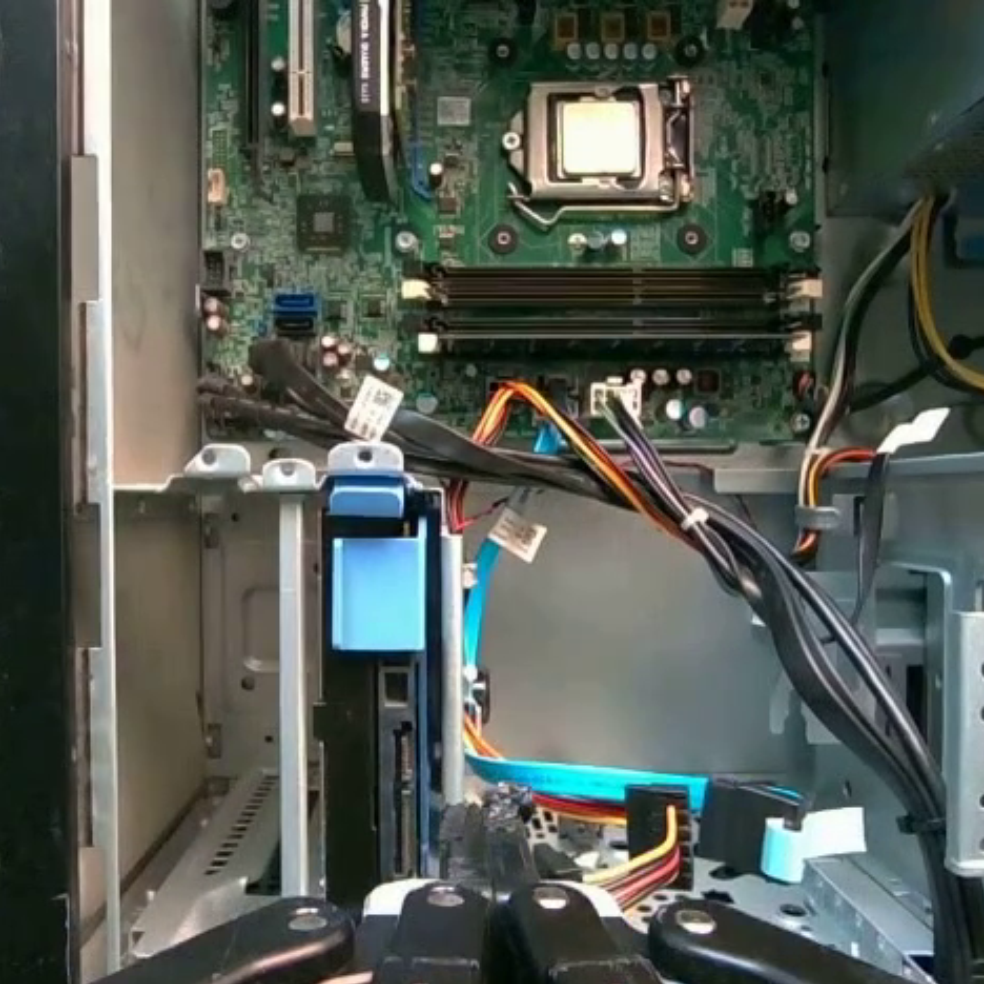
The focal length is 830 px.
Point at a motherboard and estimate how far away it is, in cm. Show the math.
Location: (465, 194)
Edges: (202, 222), (814, 222)
Apparent span = 814 - 202 = 612 px
True span ~ 24.4 cm
Distance = focal length * true span / apparent span = 830 * 24.4 / 612 = 33.1 cm
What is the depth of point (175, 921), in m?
0.210
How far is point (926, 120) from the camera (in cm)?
26.9
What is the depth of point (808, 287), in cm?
31.1
